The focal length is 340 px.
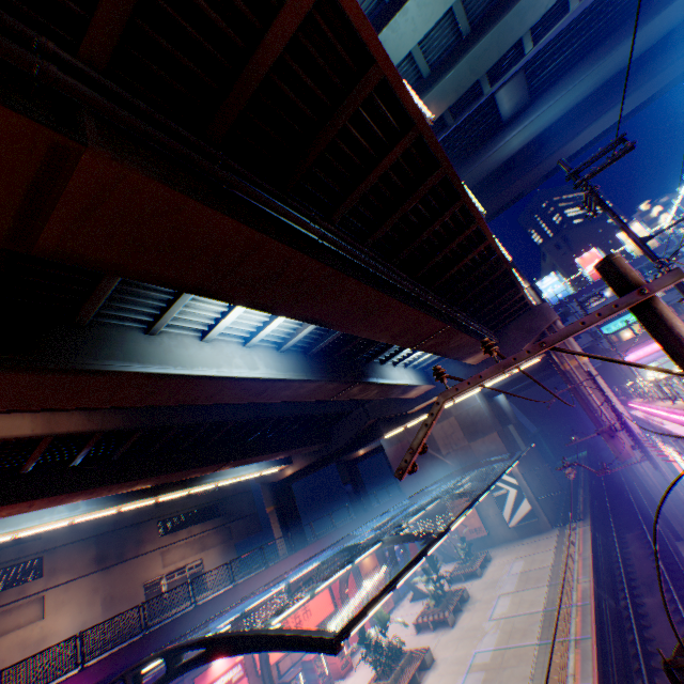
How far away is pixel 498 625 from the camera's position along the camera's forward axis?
18.6 meters

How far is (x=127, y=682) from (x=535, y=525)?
3150 cm

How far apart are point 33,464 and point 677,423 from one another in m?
28.8

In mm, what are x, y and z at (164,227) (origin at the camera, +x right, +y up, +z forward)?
(-2896, 1870, 5566)

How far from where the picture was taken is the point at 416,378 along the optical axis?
24641 millimetres

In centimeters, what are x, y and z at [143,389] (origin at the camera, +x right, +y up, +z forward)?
(-576, -138, 994)

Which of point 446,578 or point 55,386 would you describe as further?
point 446,578

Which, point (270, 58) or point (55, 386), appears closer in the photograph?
point (270, 58)

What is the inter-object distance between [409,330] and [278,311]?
6802 mm

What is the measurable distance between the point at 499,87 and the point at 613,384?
41.2m

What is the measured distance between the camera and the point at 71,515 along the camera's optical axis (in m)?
19.4

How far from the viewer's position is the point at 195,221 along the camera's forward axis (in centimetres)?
570

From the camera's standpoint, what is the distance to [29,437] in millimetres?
12875

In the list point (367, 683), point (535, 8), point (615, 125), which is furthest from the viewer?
point (615, 125)

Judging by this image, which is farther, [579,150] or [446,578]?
[579,150]

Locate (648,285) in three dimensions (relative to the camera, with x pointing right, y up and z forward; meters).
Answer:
(2.39, 0.44, 2.66)

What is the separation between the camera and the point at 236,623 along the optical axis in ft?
60.5

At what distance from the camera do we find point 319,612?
2211 cm

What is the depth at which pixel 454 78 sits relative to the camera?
71.9ft

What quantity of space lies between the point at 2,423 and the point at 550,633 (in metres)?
25.0

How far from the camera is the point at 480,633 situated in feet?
61.3

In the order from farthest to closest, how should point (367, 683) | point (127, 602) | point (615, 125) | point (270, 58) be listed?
point (615, 125), point (127, 602), point (367, 683), point (270, 58)

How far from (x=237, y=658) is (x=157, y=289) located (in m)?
19.6
